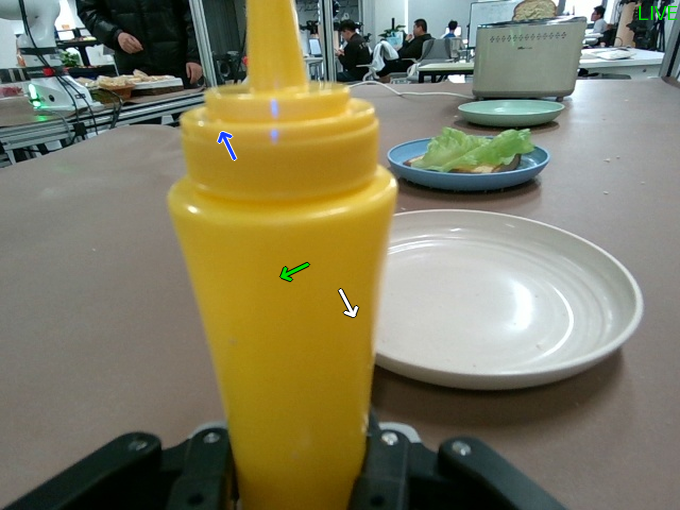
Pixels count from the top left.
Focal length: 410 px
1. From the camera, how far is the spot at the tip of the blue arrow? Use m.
0.067 m
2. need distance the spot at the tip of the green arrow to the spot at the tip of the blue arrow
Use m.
0.026 m
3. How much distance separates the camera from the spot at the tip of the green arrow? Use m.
0.073 m
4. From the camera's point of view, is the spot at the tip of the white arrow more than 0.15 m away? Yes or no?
No
